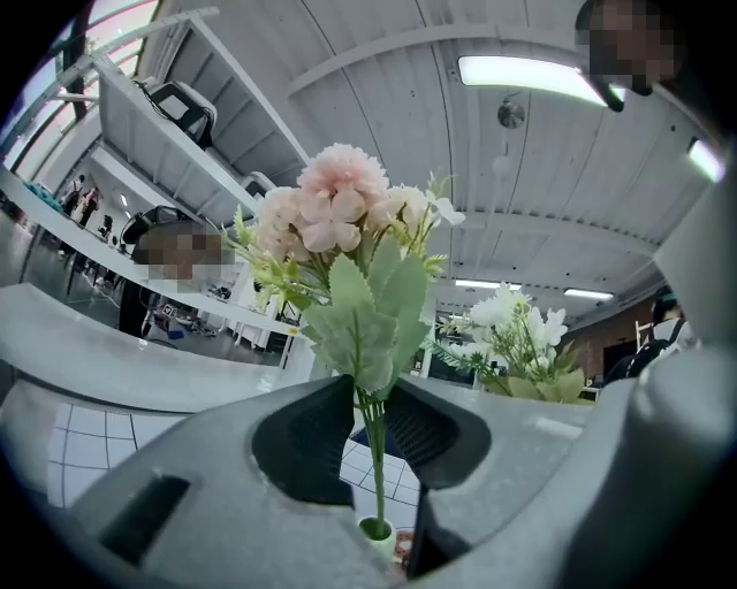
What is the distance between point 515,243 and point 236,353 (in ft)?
17.596

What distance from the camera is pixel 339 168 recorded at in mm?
96

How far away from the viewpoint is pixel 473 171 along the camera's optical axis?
4.858 feet

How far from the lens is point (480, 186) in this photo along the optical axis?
1.644 meters

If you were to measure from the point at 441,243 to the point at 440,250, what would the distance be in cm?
22.1

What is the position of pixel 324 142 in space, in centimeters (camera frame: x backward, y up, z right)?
(-151.4, 161.5, -48.4)

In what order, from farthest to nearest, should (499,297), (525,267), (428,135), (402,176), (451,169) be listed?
1. (525,267)
2. (402,176)
3. (451,169)
4. (428,135)
5. (499,297)

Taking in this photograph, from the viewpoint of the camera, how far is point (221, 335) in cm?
320.8

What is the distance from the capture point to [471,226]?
197.8 cm

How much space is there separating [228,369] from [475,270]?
12.229ft

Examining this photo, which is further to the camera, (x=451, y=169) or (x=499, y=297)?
(x=451, y=169)

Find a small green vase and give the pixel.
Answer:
(377,535)

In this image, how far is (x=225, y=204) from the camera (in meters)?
0.621

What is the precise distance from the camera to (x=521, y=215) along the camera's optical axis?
1717 millimetres

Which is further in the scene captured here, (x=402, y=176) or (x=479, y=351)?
(x=402, y=176)

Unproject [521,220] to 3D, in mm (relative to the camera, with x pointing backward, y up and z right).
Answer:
(-1712, 901, 1952)

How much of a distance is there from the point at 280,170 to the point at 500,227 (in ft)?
7.900

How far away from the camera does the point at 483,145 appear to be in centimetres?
119.9
